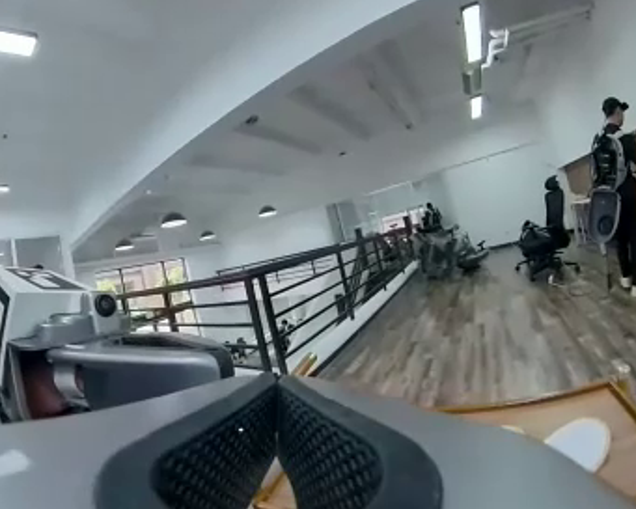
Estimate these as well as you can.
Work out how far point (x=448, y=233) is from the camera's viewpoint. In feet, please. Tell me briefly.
Its depth is about 15.1 feet.

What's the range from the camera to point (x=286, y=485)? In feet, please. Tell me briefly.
It's roughly 1.4 feet from the lens.

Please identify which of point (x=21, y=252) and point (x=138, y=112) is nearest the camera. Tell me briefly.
Point (x=138, y=112), by the look of it.

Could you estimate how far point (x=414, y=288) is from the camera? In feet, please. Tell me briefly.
It's roughly 15.3 feet from the lens.

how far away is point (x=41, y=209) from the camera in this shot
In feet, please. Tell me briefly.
11.8 feet.

